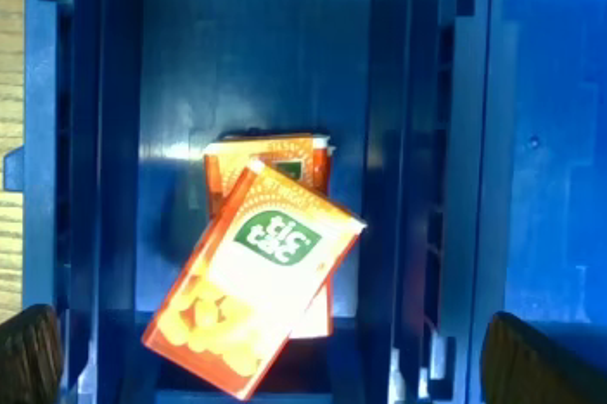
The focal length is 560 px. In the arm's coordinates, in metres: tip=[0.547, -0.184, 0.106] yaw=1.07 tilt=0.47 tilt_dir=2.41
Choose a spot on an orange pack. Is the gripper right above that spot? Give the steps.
Orange pack: at (256, 278)
Spot straight below the gripper: (250, 263)
Error right in the image: about 0.002 m
Error up in the image: about -0.004 m
Image right, in the arm's axes = (cos(yaw), sin(yaw)) = (cos(1.07), sin(1.07)) = (0.480, 0.877)
Image up, in the arm's axes = (-sin(yaw), cos(yaw)) = (-0.877, 0.480)
Move = error right * image right + error up * image up = 0.002 * (0.480, 0.877) + (-0.004) * (-0.877, 0.480) = (0.004, 0.000) m
New position = tip + move = (0.547, -0.184) + (0.004, 0.000) = (0.551, -0.184) m
Length of the move = sqrt(0.004^2 + 0.000^2) = 0.004 m
Lined up (within 0.02 m)? 0.004 < 0.02, so yes
